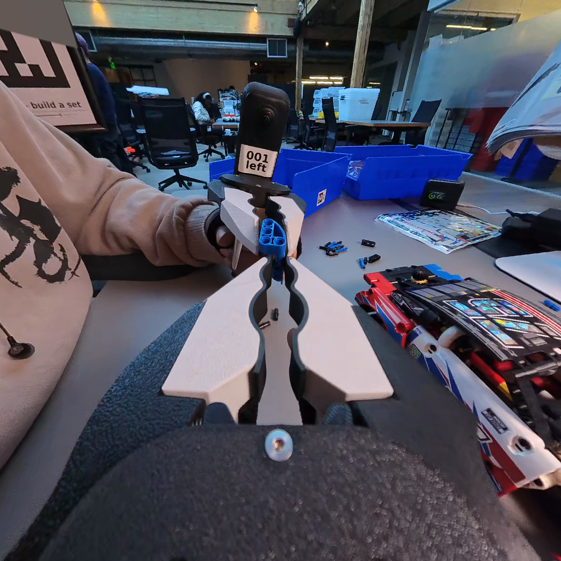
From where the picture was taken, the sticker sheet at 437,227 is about 44.9 cm away.
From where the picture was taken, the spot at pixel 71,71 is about 51.7 cm away.
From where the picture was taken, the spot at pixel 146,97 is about 228.5 cm away.
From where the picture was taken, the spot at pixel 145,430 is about 5.5 cm away.
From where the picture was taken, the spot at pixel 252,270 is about 11.6 cm away.
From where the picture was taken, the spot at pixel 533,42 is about 306.8 cm away.
